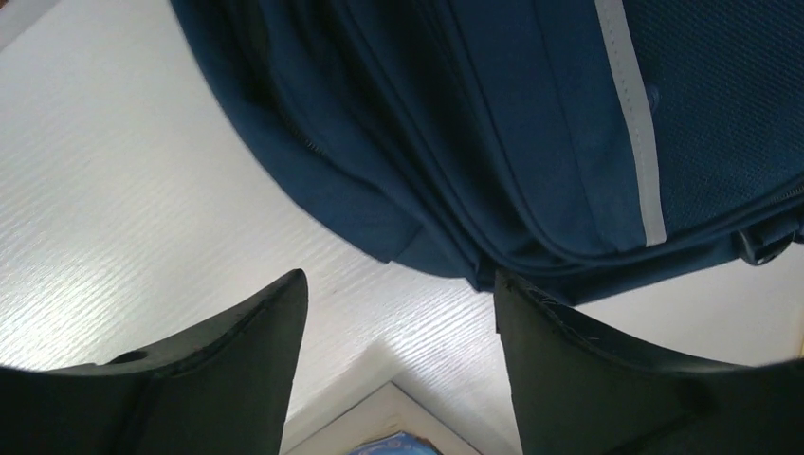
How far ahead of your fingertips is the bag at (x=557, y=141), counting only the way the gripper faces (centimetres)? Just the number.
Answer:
4.4
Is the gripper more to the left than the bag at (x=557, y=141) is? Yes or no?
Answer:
yes
